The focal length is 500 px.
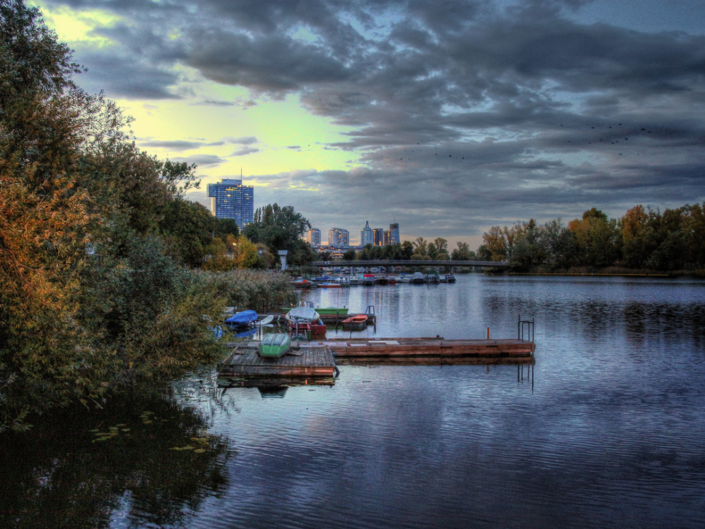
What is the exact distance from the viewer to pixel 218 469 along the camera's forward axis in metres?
14.3

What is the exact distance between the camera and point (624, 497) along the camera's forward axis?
44.0 ft

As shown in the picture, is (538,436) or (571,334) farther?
(571,334)

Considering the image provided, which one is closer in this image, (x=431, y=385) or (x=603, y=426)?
(x=603, y=426)

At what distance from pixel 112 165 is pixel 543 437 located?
22.1 m

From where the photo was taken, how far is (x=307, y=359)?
2670cm

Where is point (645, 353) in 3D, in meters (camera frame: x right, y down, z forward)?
(20.17, 6.12, 35.65)

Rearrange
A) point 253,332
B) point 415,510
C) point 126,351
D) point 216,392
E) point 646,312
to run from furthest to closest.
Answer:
point 646,312, point 253,332, point 216,392, point 126,351, point 415,510

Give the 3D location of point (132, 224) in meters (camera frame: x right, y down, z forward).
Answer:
(-12.65, -2.29, 28.29)

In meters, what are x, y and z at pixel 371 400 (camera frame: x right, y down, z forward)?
(0.80, 5.96, 21.99)

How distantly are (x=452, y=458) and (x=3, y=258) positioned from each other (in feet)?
45.0

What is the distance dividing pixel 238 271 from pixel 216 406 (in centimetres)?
3638

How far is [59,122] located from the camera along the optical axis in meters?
15.2

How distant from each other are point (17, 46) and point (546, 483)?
21218mm

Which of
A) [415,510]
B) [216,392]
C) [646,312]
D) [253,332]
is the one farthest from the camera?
[646,312]

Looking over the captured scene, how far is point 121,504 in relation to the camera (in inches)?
470

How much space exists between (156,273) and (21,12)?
1026 cm

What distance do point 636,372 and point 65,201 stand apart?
98.5ft

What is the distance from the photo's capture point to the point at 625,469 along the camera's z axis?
15.3 meters

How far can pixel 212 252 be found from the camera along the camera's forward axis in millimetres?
64461

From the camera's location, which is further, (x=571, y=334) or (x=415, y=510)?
(x=571, y=334)

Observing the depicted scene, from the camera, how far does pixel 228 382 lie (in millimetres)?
24819

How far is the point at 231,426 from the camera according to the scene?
60.0 ft
